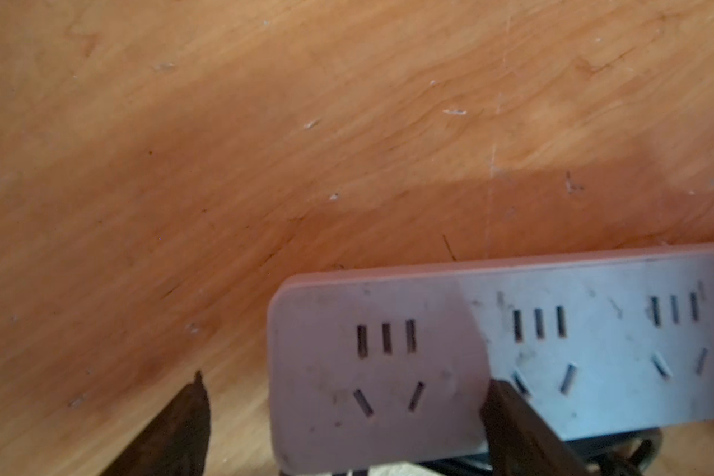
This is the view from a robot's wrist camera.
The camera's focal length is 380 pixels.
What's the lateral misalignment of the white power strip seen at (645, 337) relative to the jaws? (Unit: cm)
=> right: 8.0 centimeters
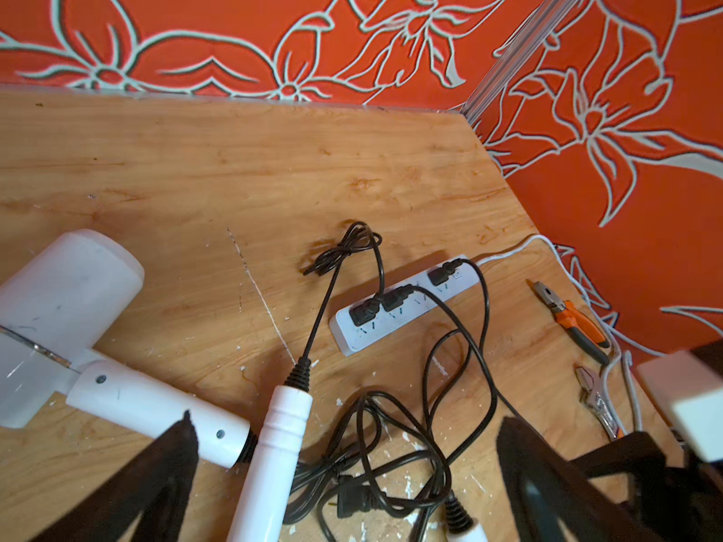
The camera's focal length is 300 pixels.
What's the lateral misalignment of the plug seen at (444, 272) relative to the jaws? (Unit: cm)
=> right: 12.3 centimeters
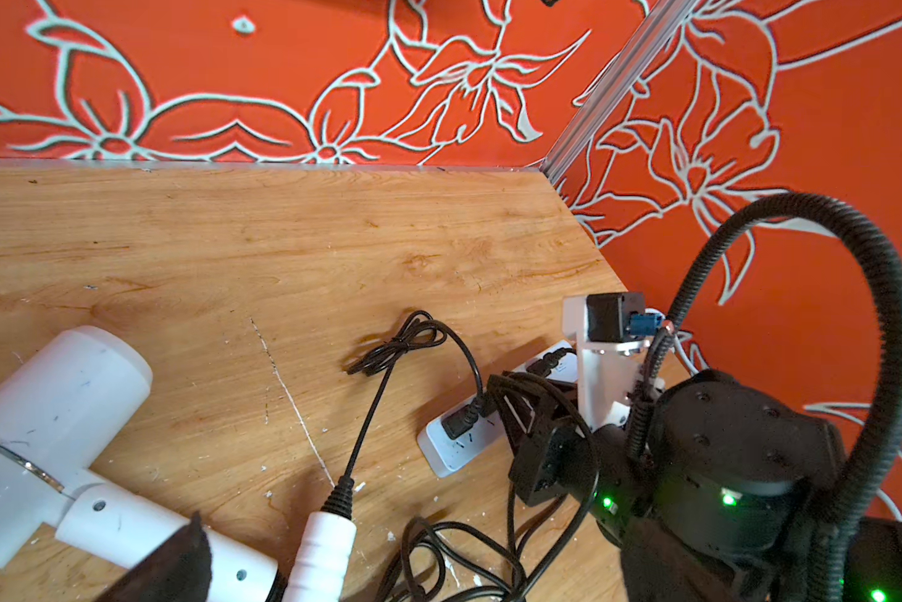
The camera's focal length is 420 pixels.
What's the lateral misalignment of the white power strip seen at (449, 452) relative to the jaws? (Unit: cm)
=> right: 3.2 centimeters
